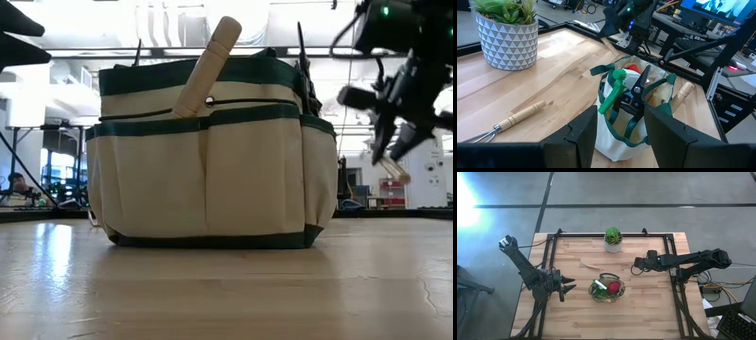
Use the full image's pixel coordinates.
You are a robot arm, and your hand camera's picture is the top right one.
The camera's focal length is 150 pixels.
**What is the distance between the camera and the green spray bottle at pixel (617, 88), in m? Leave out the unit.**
0.221

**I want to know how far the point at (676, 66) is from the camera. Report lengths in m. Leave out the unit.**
0.752

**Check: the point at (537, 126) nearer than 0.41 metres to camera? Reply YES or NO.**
YES

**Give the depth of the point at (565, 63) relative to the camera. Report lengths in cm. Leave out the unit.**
50.8

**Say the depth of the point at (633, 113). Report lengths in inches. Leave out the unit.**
8.8

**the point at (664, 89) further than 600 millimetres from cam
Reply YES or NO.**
NO

